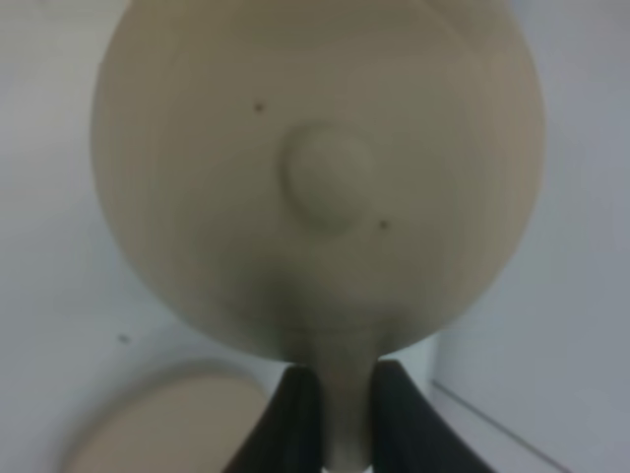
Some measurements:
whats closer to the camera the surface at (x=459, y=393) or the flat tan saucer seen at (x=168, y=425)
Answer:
The flat tan saucer seen at (x=168, y=425).
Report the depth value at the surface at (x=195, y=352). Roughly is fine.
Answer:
26 centimetres from the camera.
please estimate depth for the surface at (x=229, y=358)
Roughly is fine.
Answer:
I'd say 28 centimetres.
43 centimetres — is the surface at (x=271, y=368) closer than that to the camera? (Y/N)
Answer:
Y
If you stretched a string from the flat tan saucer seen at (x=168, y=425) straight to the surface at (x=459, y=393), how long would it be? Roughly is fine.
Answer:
About 25 centimetres.
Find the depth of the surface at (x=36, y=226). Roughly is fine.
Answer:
The camera is 19 centimetres from the surface at (x=36, y=226).
